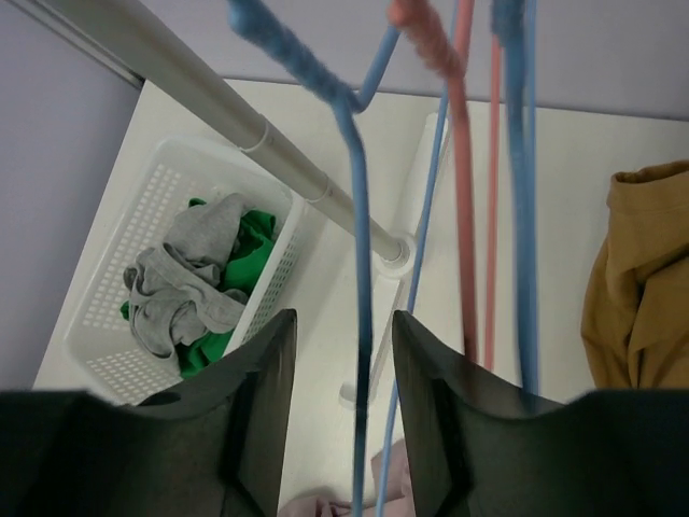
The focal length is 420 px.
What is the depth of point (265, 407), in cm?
9.0
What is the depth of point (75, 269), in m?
0.735
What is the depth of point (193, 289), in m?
0.482
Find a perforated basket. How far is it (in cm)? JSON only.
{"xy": [187, 167], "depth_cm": 60.2}
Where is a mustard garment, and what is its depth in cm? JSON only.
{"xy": [635, 322], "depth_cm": 36.6}
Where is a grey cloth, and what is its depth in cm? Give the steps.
Pixel: (173, 279)
Endpoints: (162, 243), (239, 318)
Apparent size = sqrt((239 - 162)**2 + (318 - 243)**2) = 107 px
Physical size ~ 12.9 cm
Distance = focal length * physical size / apparent size = 420 * 12.9 / 107 = 50.6 cm
